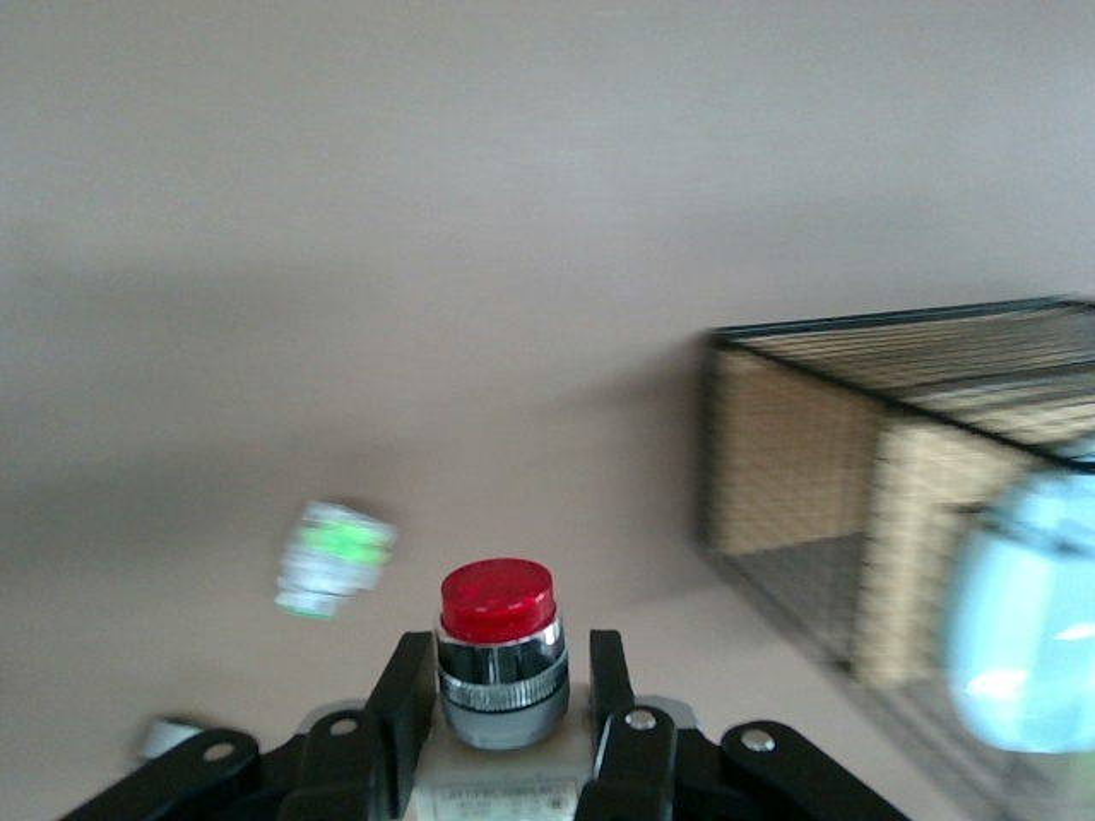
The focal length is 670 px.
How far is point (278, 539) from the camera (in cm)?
38.9
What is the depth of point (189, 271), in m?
0.335
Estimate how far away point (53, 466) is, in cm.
34.3
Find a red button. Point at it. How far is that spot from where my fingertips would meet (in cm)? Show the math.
Where the fingertips would meet: at (511, 668), depth ~ 16.4 cm
Red button: at (497, 599), depth ~ 13.5 cm
Ahead = object depth - fingertip depth = 13.5 - 16.4 = -2.9 cm
Right of the fingertips ~ -0.1 cm
Down from the fingertips ~ -2.5 cm
Straight-line distance = sqrt(ahead**2 + right**2 + down**2) = sqrt((-2.9)**2 + (-0.1)**2 + (-2.5)**2) = 3.8 cm
